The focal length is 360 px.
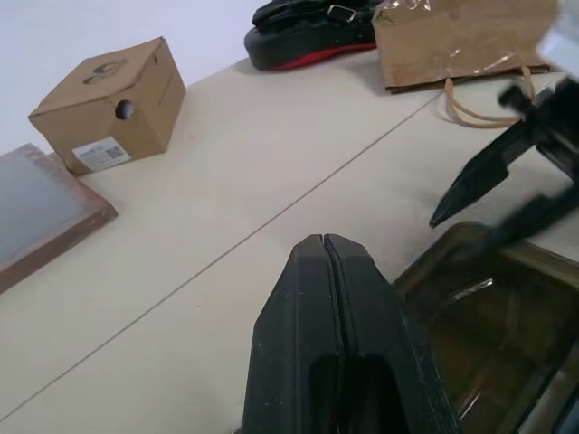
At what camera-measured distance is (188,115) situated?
50.0 cm

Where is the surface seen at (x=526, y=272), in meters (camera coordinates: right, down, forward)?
(0.121, 0.027, 0.182)

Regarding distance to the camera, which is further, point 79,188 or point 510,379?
point 79,188

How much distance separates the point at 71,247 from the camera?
1.035 ft

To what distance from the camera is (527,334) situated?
16.5 cm

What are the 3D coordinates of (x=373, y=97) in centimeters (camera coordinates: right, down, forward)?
(9.5, -13.9, 40.5)

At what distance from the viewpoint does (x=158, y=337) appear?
0.718ft

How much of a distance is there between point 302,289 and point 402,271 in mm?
154

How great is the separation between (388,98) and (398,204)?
0.191 meters

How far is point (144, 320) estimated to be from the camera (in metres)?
0.231

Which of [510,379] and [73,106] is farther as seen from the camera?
[73,106]

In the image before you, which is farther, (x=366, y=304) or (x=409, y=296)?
(x=409, y=296)

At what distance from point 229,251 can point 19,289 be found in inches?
7.05

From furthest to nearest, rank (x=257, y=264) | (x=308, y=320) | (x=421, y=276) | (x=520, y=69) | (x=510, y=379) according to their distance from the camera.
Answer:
1. (x=520, y=69)
2. (x=257, y=264)
3. (x=421, y=276)
4. (x=510, y=379)
5. (x=308, y=320)

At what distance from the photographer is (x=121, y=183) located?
0.391m

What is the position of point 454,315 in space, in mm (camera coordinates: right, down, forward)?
(83, 48, 179)

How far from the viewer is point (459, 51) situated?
1.255 ft

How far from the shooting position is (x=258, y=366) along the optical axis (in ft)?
0.198

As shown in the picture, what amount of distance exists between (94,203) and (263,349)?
0.333 metres

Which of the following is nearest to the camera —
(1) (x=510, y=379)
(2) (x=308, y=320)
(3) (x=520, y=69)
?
(2) (x=308, y=320)

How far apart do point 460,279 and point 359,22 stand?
42.1 centimetres

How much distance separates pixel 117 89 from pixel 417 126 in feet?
1.020

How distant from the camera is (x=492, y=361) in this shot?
161mm
